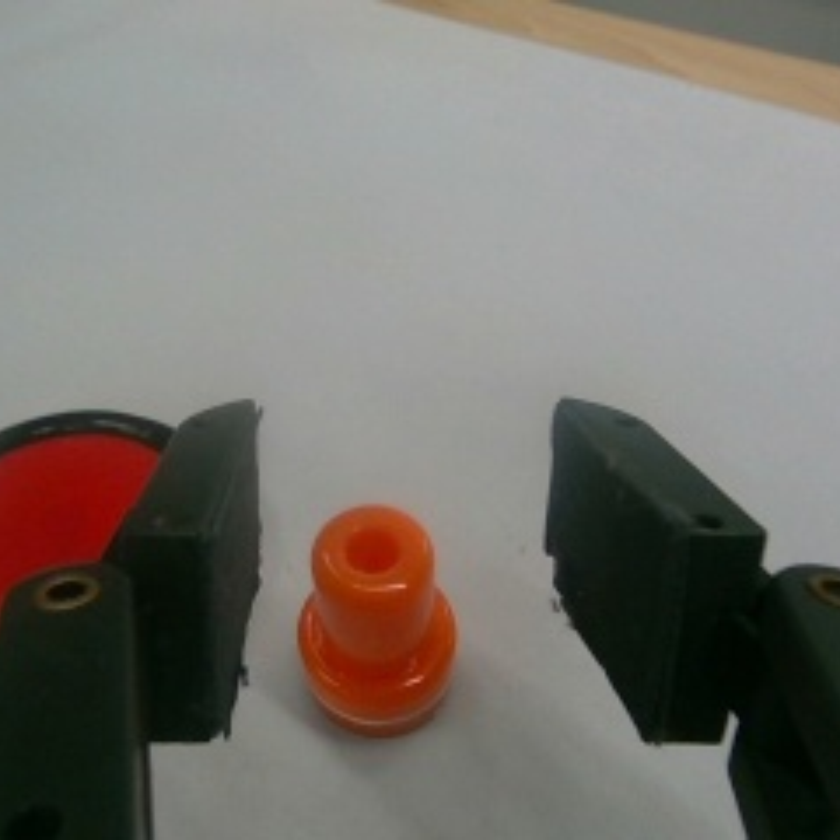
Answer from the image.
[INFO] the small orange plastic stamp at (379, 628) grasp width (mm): 25
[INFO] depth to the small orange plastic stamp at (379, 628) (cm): 11
